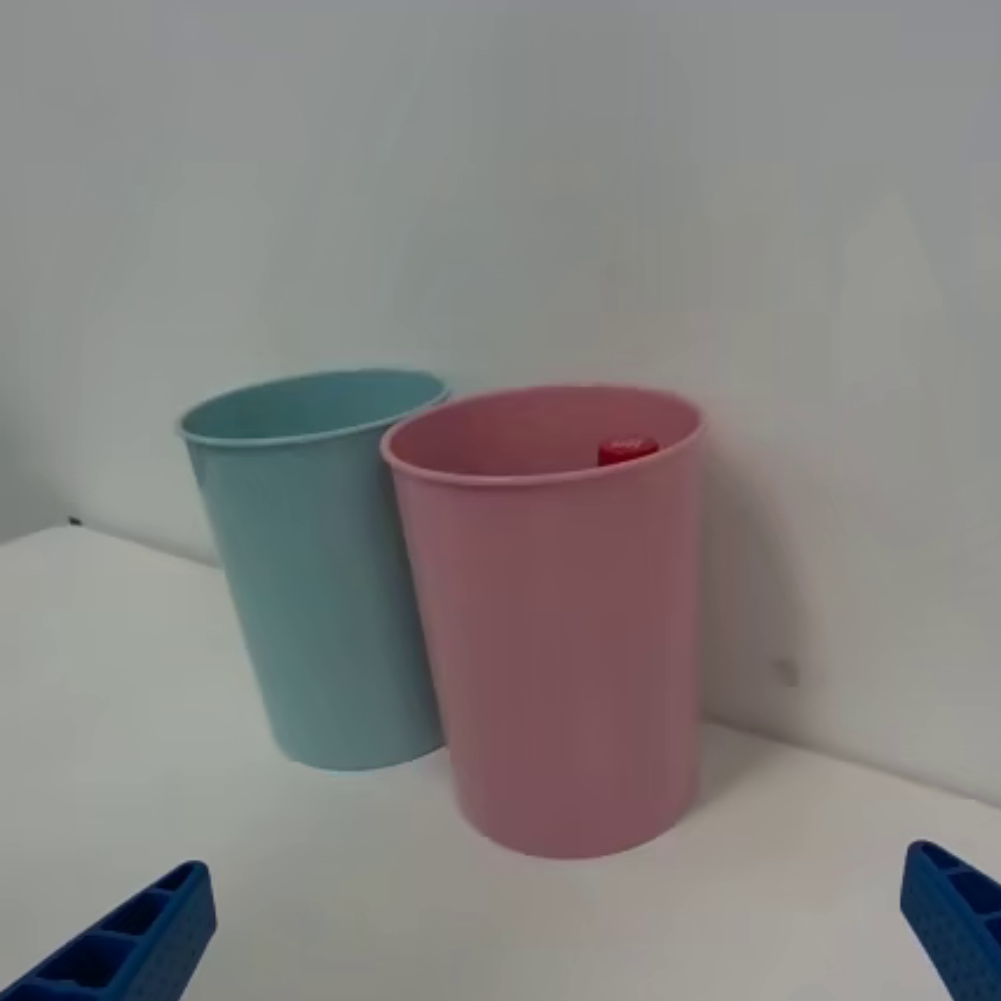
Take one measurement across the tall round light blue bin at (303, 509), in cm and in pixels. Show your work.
Physical size: about 26.0 cm
Edges: (312, 376), (312, 765)
Apparent size = 765 - 376 = 389 px
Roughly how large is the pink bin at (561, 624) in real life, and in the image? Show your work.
Physical size: about 26.3 cm
Edges: (542, 387), (542, 854)
Apparent size = 854 - 387 = 467 px
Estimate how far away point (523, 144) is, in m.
0.512
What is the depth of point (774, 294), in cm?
46.5
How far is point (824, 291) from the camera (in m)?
0.451
